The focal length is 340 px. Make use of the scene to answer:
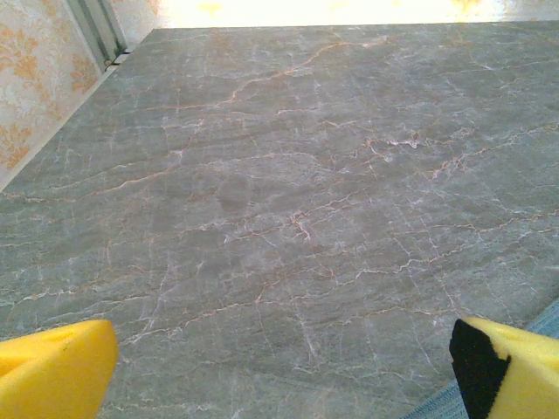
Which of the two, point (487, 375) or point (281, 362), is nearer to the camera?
point (487, 375)

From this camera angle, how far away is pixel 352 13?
391mm

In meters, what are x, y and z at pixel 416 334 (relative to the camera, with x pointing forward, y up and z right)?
(0.159, -0.058, 0.066)

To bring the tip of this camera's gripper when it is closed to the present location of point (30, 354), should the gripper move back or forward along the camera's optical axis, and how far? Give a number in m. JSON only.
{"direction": "back", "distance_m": 0.020}

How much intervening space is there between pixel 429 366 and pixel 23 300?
0.700 feet

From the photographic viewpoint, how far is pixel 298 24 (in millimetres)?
409

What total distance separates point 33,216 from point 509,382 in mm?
271

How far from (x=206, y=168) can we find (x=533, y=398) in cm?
22.0

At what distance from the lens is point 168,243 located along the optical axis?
0.682 feet

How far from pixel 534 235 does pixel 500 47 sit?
23.4cm

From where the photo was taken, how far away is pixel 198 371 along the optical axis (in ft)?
0.516

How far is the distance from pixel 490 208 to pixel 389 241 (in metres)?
0.067

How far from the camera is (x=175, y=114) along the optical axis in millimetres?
301

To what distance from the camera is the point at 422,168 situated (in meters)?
0.230

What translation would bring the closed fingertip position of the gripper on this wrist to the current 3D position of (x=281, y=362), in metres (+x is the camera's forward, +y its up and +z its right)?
(0.063, -0.035, 0.002)

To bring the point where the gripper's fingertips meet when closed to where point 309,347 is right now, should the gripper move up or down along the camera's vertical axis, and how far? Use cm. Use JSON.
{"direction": "down", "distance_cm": 2.9}

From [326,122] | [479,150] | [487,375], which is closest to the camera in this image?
[487,375]

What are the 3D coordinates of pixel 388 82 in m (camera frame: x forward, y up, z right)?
(0.305, 0.114, 0.101)

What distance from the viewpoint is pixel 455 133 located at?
25.1 centimetres

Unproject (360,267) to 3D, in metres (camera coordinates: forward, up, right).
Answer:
(0.185, -0.031, 0.046)

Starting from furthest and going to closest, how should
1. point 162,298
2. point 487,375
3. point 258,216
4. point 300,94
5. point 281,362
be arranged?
1. point 300,94
2. point 258,216
3. point 162,298
4. point 281,362
5. point 487,375

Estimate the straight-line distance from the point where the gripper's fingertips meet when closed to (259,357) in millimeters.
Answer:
74

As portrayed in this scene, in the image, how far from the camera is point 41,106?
356 millimetres

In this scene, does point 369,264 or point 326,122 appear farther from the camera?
point 326,122

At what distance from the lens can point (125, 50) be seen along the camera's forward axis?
0.451 m

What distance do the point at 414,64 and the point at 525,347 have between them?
0.313m
